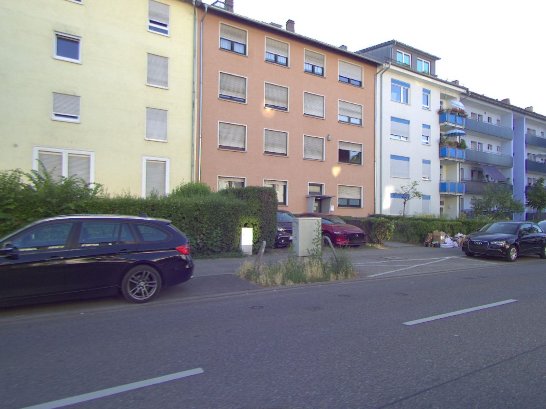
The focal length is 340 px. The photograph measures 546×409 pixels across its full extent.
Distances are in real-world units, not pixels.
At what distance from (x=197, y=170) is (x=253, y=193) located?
7692mm

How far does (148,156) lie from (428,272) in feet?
46.6

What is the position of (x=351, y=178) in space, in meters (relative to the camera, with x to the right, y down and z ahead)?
(5.58, -1.82, 23.90)

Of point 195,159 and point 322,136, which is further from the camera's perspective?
point 322,136

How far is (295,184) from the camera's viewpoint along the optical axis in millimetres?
21545

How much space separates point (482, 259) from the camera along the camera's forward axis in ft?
37.5

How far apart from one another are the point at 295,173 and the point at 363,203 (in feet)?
20.5

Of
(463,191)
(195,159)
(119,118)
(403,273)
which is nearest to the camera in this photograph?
(403,273)

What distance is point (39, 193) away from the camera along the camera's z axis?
8.82 meters

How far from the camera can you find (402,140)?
87.4ft

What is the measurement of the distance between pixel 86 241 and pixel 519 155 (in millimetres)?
42875

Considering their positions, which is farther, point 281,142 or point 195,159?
point 281,142

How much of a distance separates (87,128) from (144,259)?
1251 centimetres

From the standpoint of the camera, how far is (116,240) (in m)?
6.84

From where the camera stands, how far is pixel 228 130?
19475mm

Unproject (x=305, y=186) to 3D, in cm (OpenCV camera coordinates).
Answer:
(213, -110, 2189)

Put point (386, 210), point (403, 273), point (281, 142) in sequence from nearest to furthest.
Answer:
point (403, 273), point (281, 142), point (386, 210)

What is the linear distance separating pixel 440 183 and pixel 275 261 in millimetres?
24608

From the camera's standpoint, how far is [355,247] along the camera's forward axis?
13.3 meters

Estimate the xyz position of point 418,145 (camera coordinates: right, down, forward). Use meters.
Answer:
(12.05, -4.66, 27.61)

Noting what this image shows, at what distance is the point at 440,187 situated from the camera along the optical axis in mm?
28376

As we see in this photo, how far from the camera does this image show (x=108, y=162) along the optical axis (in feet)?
53.4

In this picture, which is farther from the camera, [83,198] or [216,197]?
[216,197]
